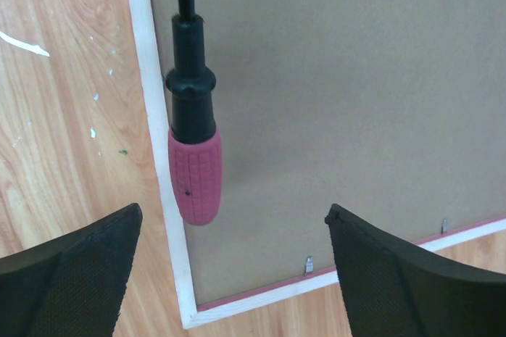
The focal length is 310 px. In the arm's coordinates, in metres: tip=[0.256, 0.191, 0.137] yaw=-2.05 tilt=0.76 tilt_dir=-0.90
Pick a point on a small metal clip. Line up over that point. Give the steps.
Small metal clip: at (309, 259)
Going straight down, the gripper lands at: (189, 169)
Gap right in the image ≈ 0.114 m
Gap up in the image ≈ -0.096 m
Image right, in the arm's axes = (cos(yaw), sin(yaw)) = (cos(-2.05), sin(-2.05)) = (-0.461, -0.887)
Image up, in the arm's axes = (-sin(yaw), cos(yaw)) = (0.887, -0.461)
Move = gap right · image right + gap up · image up = 0.114 · (-0.461, -0.887) + (-0.096) · (0.887, -0.461) = (-0.138, -0.057) m
New position = tip + move = (0.256, 0.191) + (-0.138, -0.057) = (0.118, 0.134) m
Distance to move = √((-0.138)² + (-0.057)²) = 0.149 m
Lined up already (within 0.02 m)? 0.149 ≥ 0.02, so no
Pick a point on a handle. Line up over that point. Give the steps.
Handle: at (194, 159)
Going straight down, the gripper lands at: (189, 169)
Gap right in the image ≈ -0.023 m
Gap up in the image ≈ 0.029 m
Image right, in the arm's axes = (cos(yaw), sin(yaw)) = (cos(-2.05), sin(-2.05)) = (-0.461, -0.887)
Image up, in the arm's axes = (-sin(yaw), cos(yaw)) = (0.887, -0.461)
Move = gap right · image right + gap up · image up = -0.023 · (-0.461, -0.887) + 0.029 · (0.887, -0.461) = (0.036, 0.007) m
New position = tip + move = (0.256, 0.191) + (0.036, 0.007) = (0.292, 0.198) m
Distance to move = √(0.036² + 0.007²) = 0.037 m
Lined up already (within 0.02 m)? 0.037 ≥ 0.02, so no
